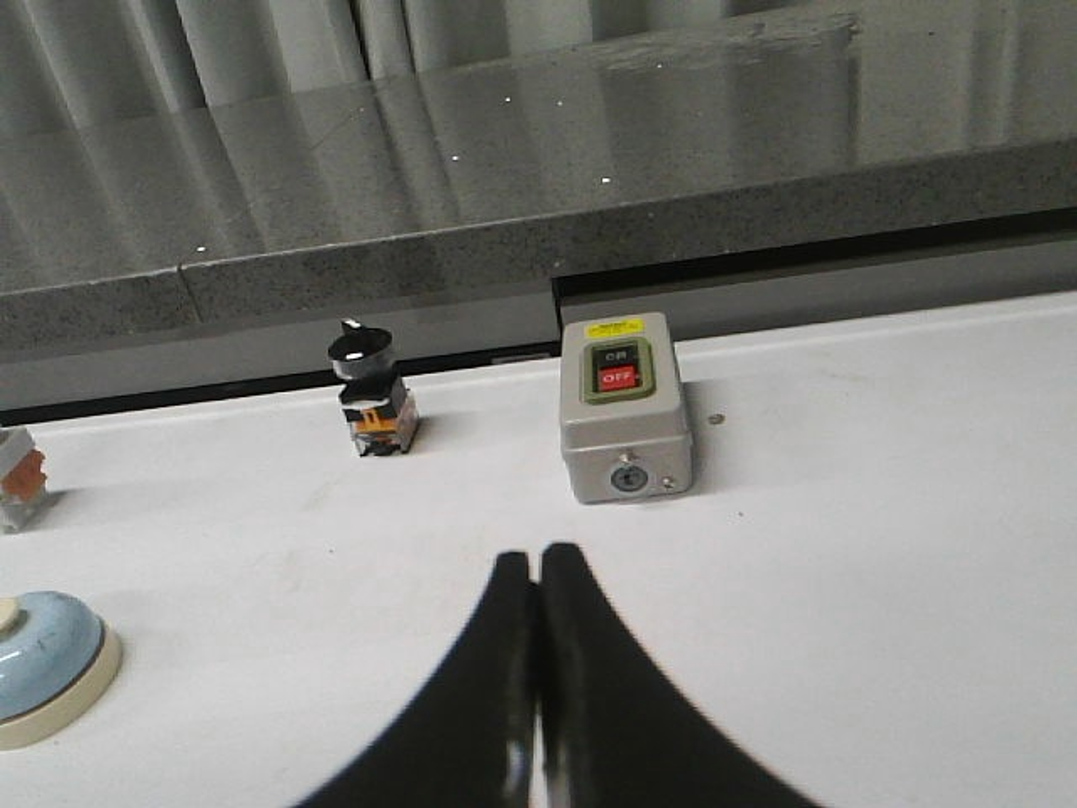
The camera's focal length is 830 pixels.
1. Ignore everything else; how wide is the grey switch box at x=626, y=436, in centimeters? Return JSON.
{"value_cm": 5.6}
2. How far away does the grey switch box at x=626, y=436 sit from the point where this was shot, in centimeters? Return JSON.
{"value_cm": 37.1}
